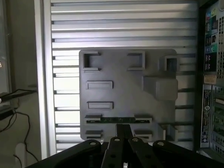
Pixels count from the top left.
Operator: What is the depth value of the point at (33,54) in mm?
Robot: 1129 mm
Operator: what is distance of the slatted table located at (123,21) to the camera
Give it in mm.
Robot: 331 mm
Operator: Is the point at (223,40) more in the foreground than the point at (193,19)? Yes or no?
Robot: yes
